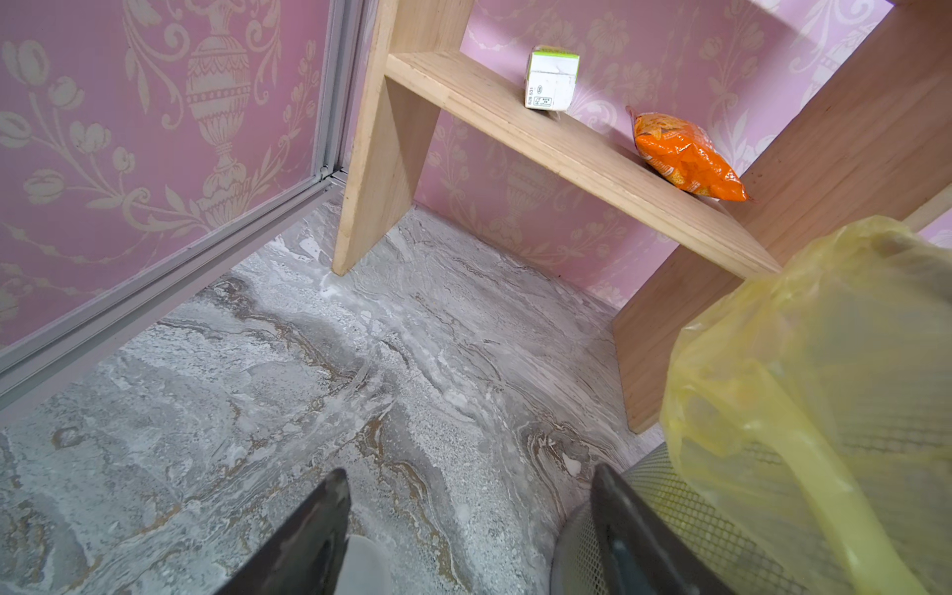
<question>Tell me the gap between the fingertips and the orange snack bag near column 676, row 147. Give it in cm.</question>
<answer>Measured from the fingertips, the orange snack bag near column 676, row 147 is 36.6 cm away.</answer>
